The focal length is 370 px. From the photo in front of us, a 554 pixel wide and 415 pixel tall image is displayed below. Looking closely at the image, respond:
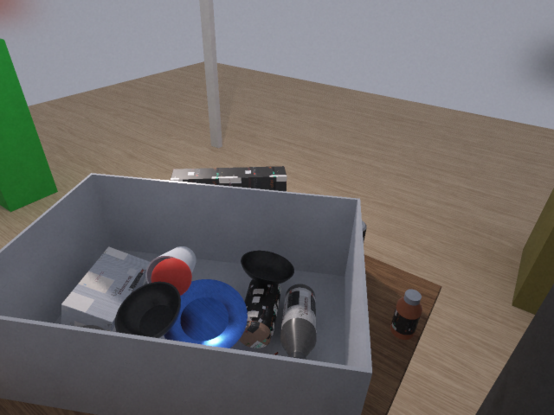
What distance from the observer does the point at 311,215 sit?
2.677ft

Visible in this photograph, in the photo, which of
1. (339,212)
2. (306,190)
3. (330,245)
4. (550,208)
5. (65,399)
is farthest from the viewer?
(306,190)

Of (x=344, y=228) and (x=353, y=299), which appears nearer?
(x=353, y=299)

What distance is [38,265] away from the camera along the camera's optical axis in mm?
706

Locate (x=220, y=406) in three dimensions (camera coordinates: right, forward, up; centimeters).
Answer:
(-8.3, 54.6, -29.1)

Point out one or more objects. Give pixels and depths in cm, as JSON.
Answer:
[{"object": "bowl", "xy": [267, 267], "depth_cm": 81.6}, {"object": "jar", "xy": [260, 314], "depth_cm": 70.9}, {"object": "bottle", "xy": [299, 322], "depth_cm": 66.1}, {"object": "plate", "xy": [209, 315], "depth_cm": 70.9}]

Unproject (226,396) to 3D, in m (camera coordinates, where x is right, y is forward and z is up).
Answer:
(-0.071, 0.528, -0.266)

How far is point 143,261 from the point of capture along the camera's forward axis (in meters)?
0.83

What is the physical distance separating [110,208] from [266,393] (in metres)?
0.59

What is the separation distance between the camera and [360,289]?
592 mm

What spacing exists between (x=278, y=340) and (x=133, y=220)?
445 mm

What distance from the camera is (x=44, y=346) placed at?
52.6 centimetres

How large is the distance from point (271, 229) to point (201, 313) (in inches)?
9.67

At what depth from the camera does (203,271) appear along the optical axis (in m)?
0.90

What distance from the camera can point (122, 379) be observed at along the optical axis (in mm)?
545

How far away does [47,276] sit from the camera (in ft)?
2.40

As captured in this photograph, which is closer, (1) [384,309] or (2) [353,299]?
(2) [353,299]

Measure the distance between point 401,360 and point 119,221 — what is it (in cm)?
69.8
